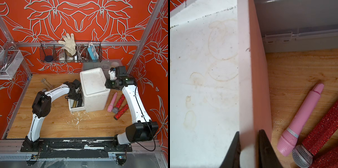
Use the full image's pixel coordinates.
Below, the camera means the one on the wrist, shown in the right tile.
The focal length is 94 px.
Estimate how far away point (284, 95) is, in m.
0.337
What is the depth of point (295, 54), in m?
0.348
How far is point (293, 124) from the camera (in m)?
0.289
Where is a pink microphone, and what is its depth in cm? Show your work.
Position in the image: (301, 120)
Edge pixels: (281, 153), (317, 84)
Span in pixels = sqrt((317 - 281)**2 + (153 - 84)**2) = 78 px
True span ~ 22.9 cm
Depth = focal length * true span / span in pixels = 94 * 22.9 / 78 = 27.6 cm
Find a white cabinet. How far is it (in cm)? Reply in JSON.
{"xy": [200, 87], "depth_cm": 13.7}
